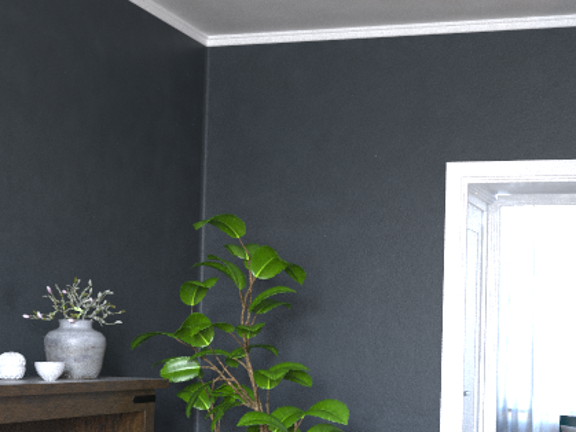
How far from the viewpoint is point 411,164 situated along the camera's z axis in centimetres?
630

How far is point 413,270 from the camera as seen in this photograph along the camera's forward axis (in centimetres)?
624

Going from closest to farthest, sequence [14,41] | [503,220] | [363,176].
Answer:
[14,41]
[363,176]
[503,220]

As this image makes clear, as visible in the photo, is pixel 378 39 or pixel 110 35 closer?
pixel 110 35

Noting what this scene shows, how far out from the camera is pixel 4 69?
16.2 ft

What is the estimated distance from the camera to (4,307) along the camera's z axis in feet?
16.0

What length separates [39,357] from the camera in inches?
201

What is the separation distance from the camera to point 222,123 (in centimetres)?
670

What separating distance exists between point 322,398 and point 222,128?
1564mm

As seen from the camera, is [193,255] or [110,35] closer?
[110,35]

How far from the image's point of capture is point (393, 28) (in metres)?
6.40

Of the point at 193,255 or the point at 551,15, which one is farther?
the point at 193,255

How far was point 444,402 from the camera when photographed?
6.07m

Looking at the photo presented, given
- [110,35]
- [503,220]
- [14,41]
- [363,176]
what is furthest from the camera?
[503,220]

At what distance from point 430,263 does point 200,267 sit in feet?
4.21

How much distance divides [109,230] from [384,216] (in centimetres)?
147

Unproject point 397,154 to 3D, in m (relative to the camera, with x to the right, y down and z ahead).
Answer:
(0.57, -0.31, 6.33)

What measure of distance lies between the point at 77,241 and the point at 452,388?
201cm

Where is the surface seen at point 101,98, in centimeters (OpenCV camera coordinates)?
(-85, -53, 565)

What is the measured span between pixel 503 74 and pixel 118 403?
2650 millimetres

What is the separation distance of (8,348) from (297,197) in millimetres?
2079

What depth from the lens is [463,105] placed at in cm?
624

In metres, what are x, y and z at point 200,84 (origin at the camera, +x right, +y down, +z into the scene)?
(-0.47, -0.71, 6.68)
